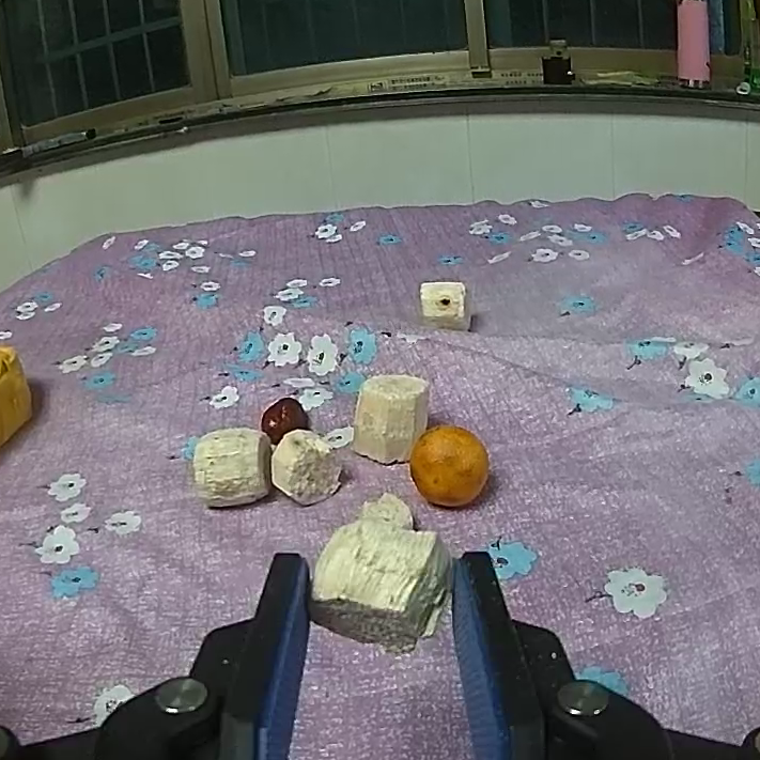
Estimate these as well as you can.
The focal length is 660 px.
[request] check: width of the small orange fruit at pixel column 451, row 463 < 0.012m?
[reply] no
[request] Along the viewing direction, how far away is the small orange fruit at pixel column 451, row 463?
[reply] 0.244m
